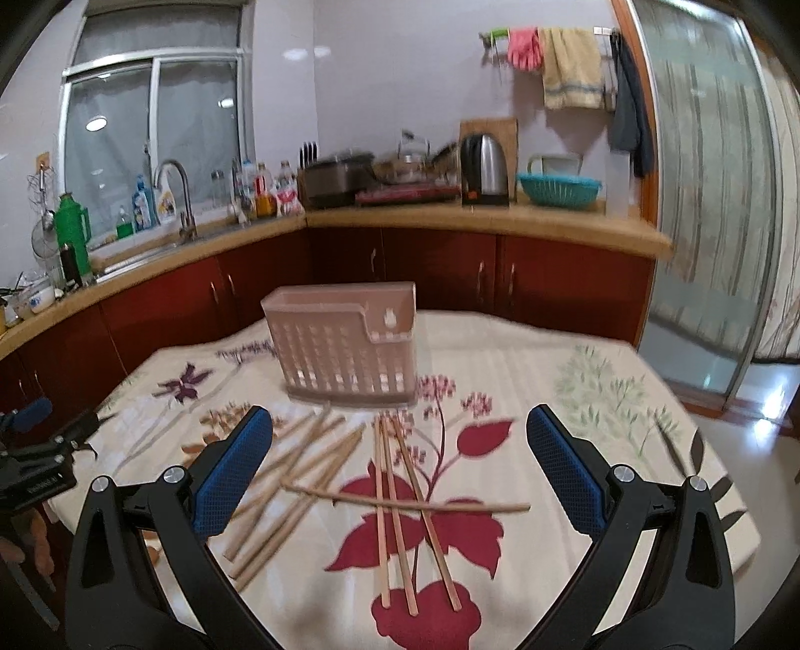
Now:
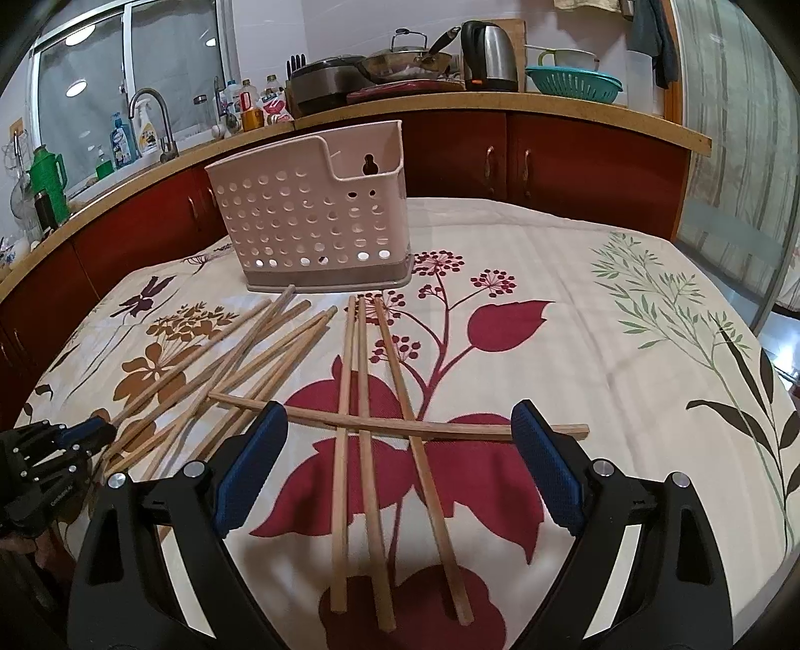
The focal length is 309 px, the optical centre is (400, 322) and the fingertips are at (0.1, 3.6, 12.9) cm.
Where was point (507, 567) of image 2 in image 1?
[480, 581]
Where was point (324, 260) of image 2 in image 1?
[355, 388]
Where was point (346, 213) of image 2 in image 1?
[375, 361]
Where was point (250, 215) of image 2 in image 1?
[299, 350]
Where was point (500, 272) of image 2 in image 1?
[482, 394]
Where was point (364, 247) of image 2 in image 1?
[386, 383]
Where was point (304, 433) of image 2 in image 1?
[355, 510]
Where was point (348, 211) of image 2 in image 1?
[376, 360]
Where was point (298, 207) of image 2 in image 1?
[339, 353]
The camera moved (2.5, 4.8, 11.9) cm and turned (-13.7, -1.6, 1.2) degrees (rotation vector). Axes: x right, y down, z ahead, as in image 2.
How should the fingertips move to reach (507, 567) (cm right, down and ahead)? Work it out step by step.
Same point in image 1: (480, 581)
Lens distortion: too large to triangulate
Depth ≈ 10.2 cm
Right of the camera ≈ 4.9 cm
Down from the camera ≈ 11.3 cm
Offset = (right, down, depth) - fingertips = (4.9, 11.3, 10.2) - (0.1, 3.6, 12.9) = (4.8, 7.7, -2.7) cm
Is that point where the fingertips would close? no
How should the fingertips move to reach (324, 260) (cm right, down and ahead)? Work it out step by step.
Same point in image 1: (355, 388)
Lens distortion: too large to triangulate
Depth ≈ 27.7 cm
Right of the camera ≈ -7.1 cm
Down from the camera ≈ -5.8 cm
Offset = (right, down, depth) - fingertips = (-7.1, -5.8, 27.7) - (0.1, 3.6, 12.9) = (-7.2, -9.4, 14.8) cm
Is that point where the fingertips would close? no
